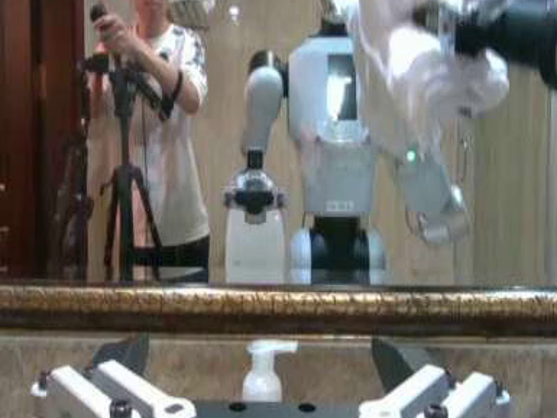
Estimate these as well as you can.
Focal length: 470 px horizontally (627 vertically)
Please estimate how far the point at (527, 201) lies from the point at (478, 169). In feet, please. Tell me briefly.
The distance is about 1.1 feet.
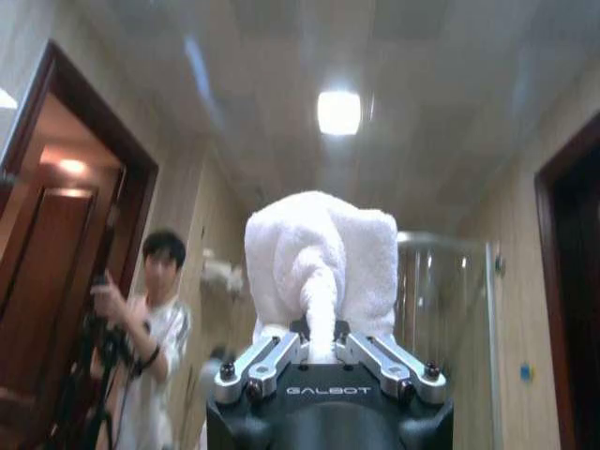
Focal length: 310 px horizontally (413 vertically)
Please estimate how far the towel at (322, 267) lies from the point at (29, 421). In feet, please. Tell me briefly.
The distance is about 6.7 feet.
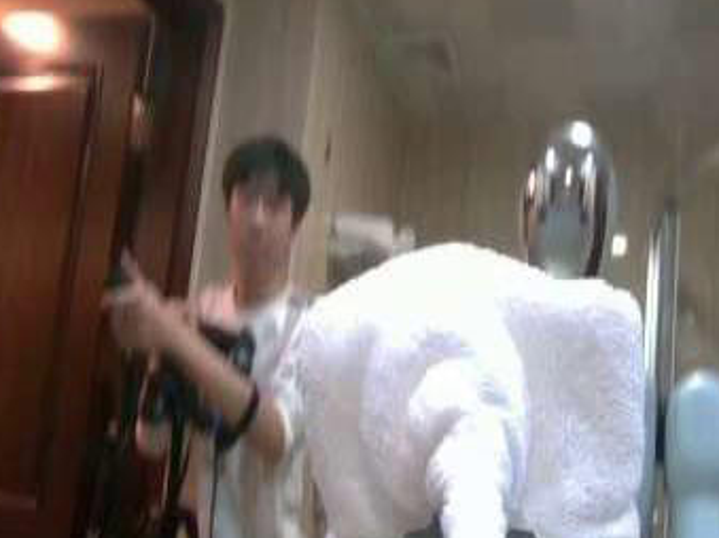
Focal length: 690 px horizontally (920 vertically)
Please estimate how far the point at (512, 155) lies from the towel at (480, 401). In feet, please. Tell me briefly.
The distance is about 8.7 feet.
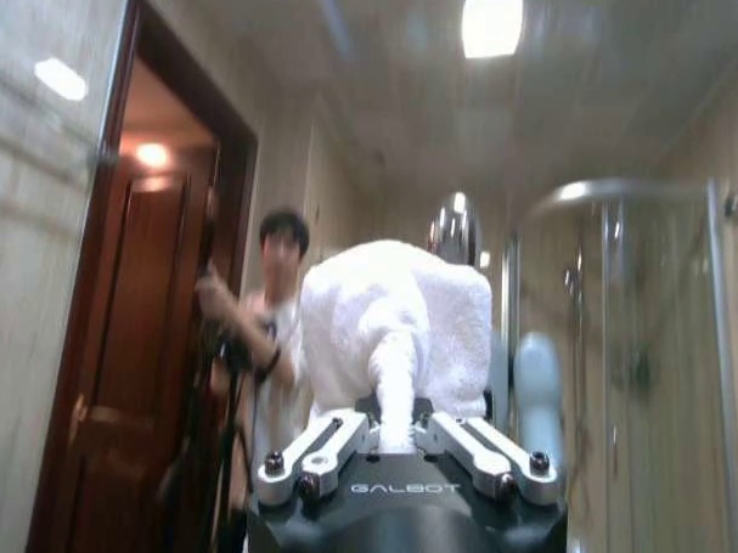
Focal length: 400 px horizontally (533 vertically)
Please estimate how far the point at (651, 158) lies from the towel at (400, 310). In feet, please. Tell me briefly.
The distance is about 8.6 feet.
